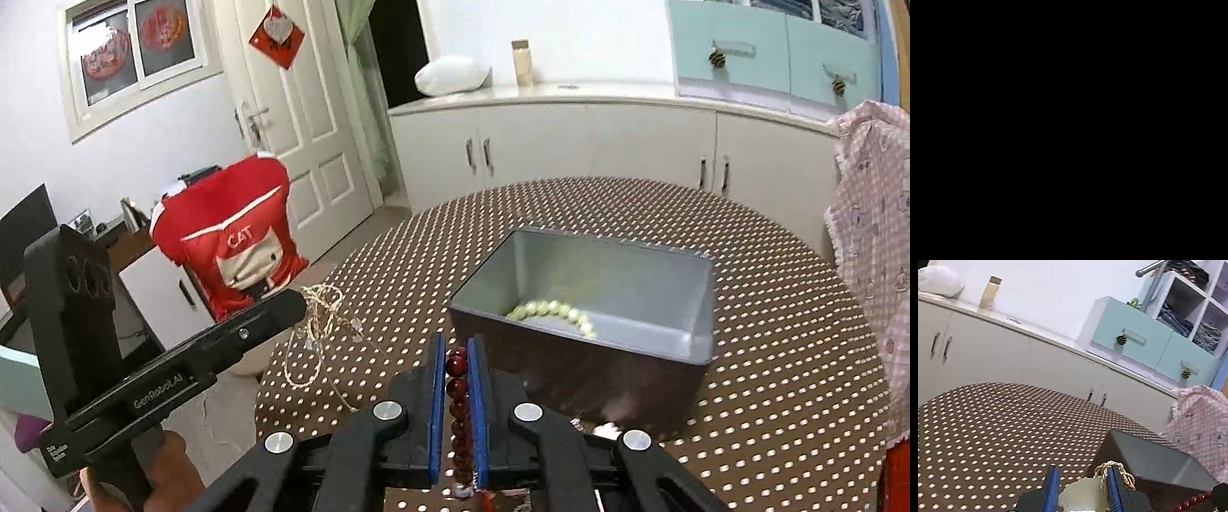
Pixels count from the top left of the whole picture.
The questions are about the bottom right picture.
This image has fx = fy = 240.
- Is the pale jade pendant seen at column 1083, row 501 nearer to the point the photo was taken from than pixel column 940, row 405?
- Yes
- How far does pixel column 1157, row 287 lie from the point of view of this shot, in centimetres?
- 112.9 centimetres
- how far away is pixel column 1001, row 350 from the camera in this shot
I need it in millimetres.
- 1000 millimetres
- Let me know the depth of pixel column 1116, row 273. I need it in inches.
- 54.1 inches
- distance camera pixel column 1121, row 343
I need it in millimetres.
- 1120 millimetres
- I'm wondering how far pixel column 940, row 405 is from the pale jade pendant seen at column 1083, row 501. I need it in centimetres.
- 25.4 centimetres
